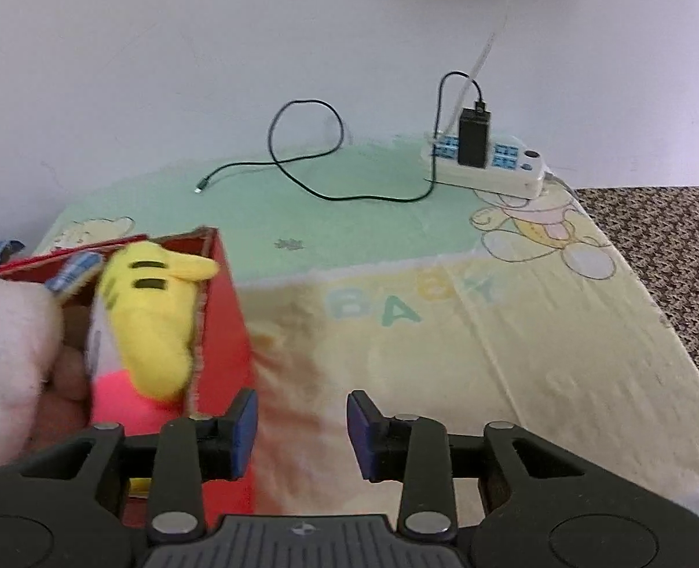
**Question:** what is distance of the power strip located at 486,165 to the camera
[mm] Just the number.
**Answer:** 522

**Question:** Between the white toys located at 5,357 and the point at 32,129, what's closest to the camera?
**Answer:** white toys located at 5,357

**Question:** I need to know which is nearer the camera, the tiger located at 153,315 or the point at 417,39.
**Answer:** tiger located at 153,315

**Question:** Estimate, in the real 3D scene, the distance from the white toys located at 5,357 to the tiger located at 153,315. [mm] Just the number.
**Answer:** 95

**Question:** Is the point at 307,11 nearer than 300mm to the camera or not? Answer yes or no.
**Answer:** no

